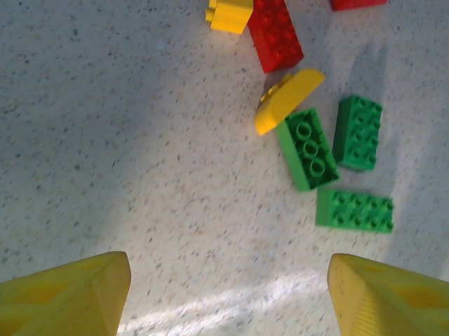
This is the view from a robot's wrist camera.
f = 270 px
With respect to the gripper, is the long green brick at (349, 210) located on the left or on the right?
Right.
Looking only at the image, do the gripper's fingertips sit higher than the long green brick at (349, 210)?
No.
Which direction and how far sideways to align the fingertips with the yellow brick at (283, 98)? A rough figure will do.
4 cm to the right.
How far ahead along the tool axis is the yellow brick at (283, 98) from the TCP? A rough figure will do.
14 cm.
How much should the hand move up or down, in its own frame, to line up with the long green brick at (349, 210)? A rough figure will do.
6 cm down.
